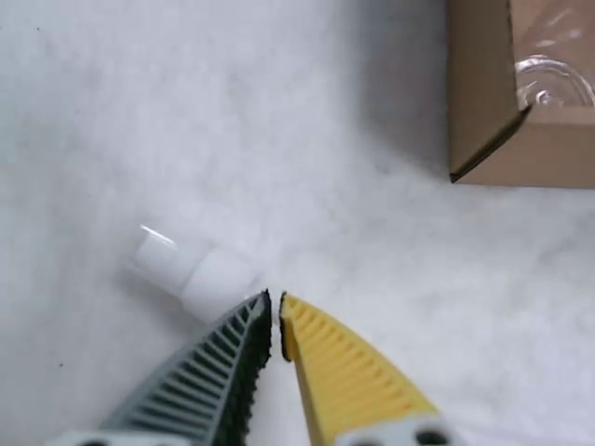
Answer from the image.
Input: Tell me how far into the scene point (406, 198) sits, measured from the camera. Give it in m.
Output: 0.159 meters
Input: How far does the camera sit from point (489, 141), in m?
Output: 0.123 meters
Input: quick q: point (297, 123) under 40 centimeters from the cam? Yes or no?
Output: Yes
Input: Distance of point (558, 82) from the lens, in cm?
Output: 15.9 centimeters
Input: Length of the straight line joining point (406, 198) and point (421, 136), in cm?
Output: 2.6 centimeters
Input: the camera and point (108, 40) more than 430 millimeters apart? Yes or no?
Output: No
